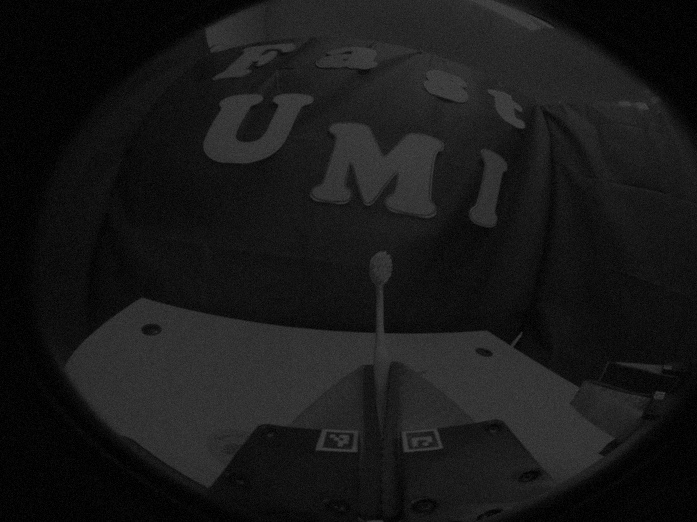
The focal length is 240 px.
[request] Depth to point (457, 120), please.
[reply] approx. 0.766 metres
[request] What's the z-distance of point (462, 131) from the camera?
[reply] approx. 0.777 metres
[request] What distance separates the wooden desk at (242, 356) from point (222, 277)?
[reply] approx. 0.345 metres
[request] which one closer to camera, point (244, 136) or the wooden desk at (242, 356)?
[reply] the wooden desk at (242, 356)
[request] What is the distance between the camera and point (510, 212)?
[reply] approx. 0.861 metres
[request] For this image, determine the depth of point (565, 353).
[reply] approx. 0.614 metres
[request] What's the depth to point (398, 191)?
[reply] approx. 0.785 metres
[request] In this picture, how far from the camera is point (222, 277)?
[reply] approx. 0.700 metres
